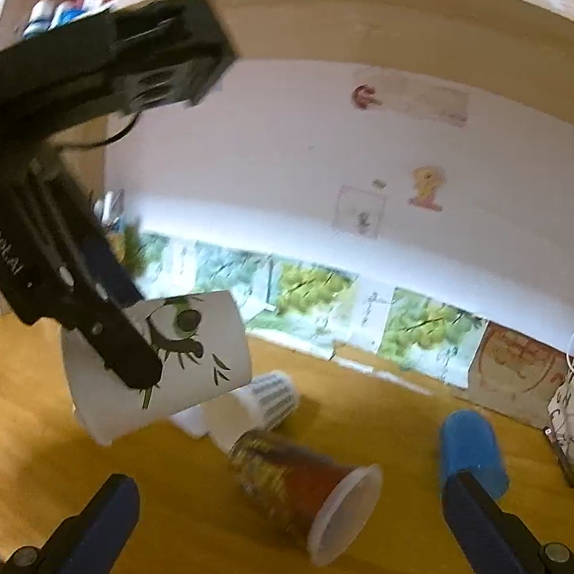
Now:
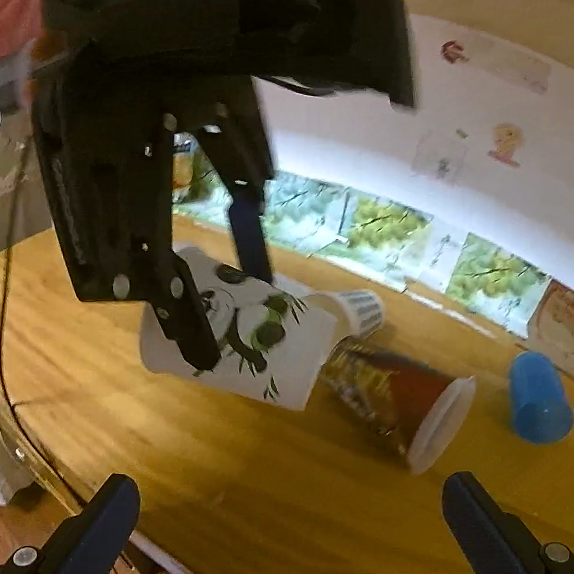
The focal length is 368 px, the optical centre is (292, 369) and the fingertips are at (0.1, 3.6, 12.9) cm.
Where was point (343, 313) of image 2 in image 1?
[243, 406]
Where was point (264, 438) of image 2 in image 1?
[176, 536]
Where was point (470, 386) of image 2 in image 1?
[375, 471]
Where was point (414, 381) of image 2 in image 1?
[307, 478]
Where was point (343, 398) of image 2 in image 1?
[246, 494]
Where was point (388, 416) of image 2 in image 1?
[284, 514]
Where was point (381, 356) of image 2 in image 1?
[277, 452]
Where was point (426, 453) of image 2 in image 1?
[324, 547]
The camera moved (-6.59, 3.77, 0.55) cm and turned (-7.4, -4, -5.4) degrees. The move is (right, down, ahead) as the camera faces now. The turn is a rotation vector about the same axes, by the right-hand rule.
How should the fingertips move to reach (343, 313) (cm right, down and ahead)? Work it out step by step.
Match in image 1: (243, 406)
Lens distortion: small
With the camera's turn undone = (243, 406) rotated by (7.4, 4, 5.4) degrees = (268, 355)
Shift in x = 268 - 343 = -75 px
Pixels from centre = 268 - 292 = -24 px
Depth = (focal length × move right - pixels from centre × move ahead) / shift = (368 × (-6.59) - (-24) × 0.55) / (-75) = (-2425.12 - (-13.2)) / (-75) = -2411.92 / (-75) = 32.2 cm
Right of the camera = (x - centre x) × depth / focal length = (343 - 292) × 32.2 / 368 = 4.5 cm
Down from the camera = (y - centre y) × depth / focal length = (313 - 369) × 32.2 / 368 = -4.9 cm
From the fingertips = (right, down, depth) - fingertips = (4.5, -4.9, 32.2) - (0.1, 3.6, 12.9) = (4.4, -8.5, 19.3) cm
Would closing now pinch that exact spot? no
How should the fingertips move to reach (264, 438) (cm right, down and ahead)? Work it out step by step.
Match in image 1: (176, 536)
Lens distortion: too large to triangulate
Depth by eye ≈ 28.6 cm
Right of the camera = (x - centre x) × depth / focal length = (264 - 292) × 28.6 / 368 = -2.2 cm
Down from the camera = (y - centre y) × depth / focal length = (438 - 369) × 28.6 / 368 = 5.4 cm
From the fingertips = (right, down, depth) - fingertips = (-2.2, 5.4, 28.6) - (0.1, 3.6, 12.9) = (-2.3, 1.8, 15.7) cm
Would closing now pinch that exact spot? no
